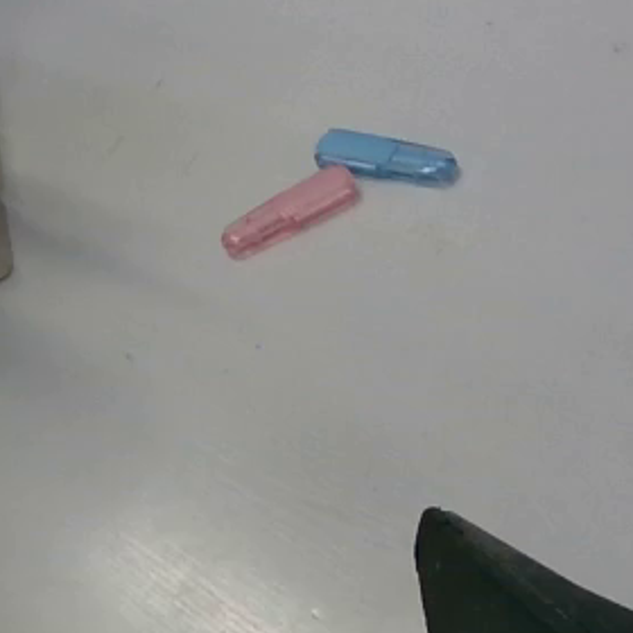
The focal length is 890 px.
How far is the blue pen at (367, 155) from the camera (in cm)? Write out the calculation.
Actual span ≈ 8.5 cm
Opposite edges: (317, 145), (457, 173)
Span in the image = √((457 - 317)² + (173 - 145)²) = 143 px
Distance = focal length × actual span / span in the image = 890 × 8.5 / 143 = 52.9 cm
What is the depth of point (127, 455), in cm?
48.6
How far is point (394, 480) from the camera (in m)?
0.43
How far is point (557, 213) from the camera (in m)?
0.47
